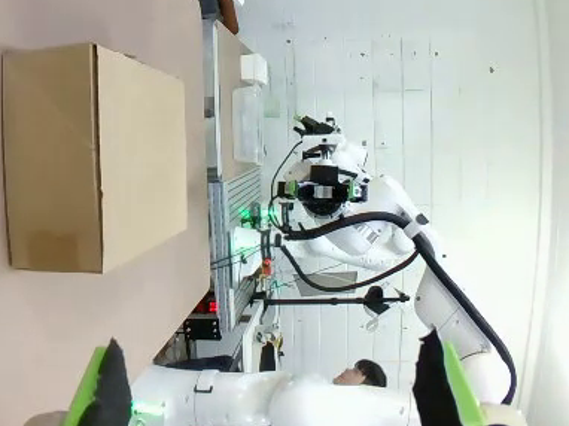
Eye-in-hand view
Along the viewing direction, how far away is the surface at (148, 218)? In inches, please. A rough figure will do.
20 in
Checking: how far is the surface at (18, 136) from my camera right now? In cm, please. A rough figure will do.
40 cm
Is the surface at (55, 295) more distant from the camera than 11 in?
yes
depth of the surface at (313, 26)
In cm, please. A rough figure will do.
326 cm
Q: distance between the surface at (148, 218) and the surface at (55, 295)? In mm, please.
120 mm
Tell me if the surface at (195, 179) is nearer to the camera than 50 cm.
no
